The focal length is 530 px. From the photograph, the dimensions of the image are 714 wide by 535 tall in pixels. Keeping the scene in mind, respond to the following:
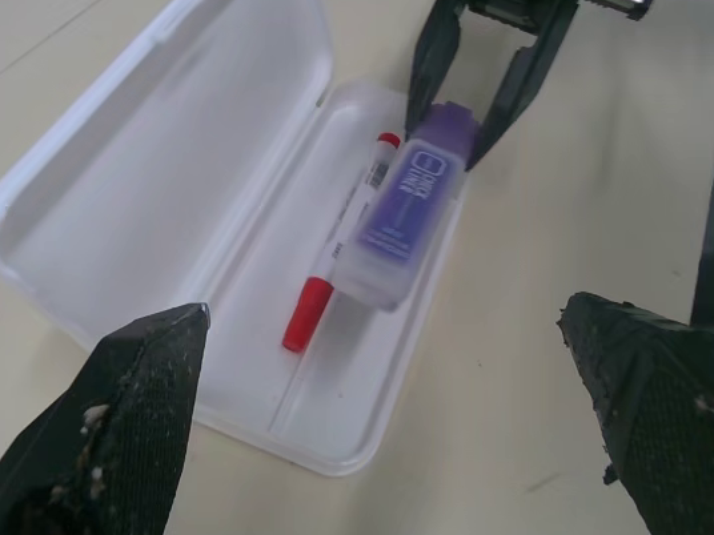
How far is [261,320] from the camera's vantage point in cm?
22.9

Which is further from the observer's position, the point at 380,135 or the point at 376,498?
the point at 380,135

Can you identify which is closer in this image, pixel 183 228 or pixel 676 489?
pixel 676 489

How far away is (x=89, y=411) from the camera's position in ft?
0.206

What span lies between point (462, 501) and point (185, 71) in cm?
19.2

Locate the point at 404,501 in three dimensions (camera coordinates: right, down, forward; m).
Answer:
(0.018, 0.089, 0.198)

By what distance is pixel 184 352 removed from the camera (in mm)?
89

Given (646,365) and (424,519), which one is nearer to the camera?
(646,365)

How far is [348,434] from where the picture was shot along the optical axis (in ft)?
0.680

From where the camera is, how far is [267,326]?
227mm

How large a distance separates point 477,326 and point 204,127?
143 mm

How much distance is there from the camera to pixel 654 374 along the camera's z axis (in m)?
0.074

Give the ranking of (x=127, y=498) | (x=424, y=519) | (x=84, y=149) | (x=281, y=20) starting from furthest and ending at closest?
(x=281, y=20), (x=424, y=519), (x=84, y=149), (x=127, y=498)

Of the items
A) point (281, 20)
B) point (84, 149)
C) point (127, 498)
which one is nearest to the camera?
point (127, 498)

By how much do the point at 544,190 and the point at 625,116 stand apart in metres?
0.086

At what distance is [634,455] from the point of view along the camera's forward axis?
79 millimetres

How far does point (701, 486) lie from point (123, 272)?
17.5cm

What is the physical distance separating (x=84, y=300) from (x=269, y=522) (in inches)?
4.05

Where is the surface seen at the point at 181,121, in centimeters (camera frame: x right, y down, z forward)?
(-6.6, -5.5, 19.6)

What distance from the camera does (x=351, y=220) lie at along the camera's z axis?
245 mm

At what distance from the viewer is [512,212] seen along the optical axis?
0.269m

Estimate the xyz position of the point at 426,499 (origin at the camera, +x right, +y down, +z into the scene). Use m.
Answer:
(0.027, 0.089, 0.199)

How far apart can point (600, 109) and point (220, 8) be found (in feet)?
0.744
